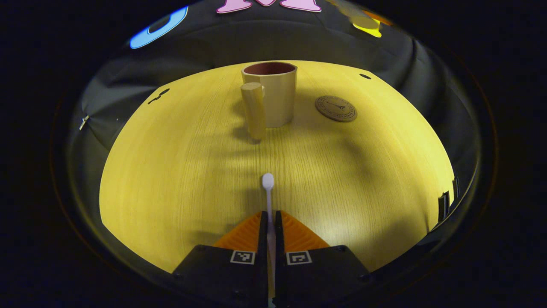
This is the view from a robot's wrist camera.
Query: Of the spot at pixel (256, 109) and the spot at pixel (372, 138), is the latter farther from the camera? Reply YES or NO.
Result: YES.
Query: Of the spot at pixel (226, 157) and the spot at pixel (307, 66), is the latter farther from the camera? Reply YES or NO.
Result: YES.
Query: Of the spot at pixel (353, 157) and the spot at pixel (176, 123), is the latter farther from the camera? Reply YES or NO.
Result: YES.
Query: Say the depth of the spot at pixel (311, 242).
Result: 77 mm.
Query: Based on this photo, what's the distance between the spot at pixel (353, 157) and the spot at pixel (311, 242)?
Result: 158 mm.
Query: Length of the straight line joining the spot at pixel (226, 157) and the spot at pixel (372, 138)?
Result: 254 mm.
